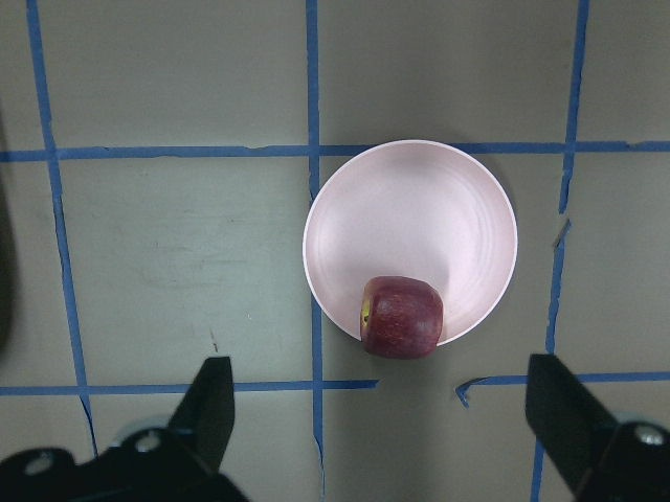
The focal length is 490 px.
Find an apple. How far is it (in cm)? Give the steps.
Location: (400, 317)
Edge pixels: (399, 358), (404, 277)
Apparent size = sqrt((404 - 399)**2 + (358 - 277)**2) = 81 px
Physical size ~ 7.0 cm
Distance = focal length * physical size / apparent size = 490 * 7.0 / 81 = 42.3 cm
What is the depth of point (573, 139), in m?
0.460
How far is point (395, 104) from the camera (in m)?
0.449
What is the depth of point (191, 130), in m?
0.448
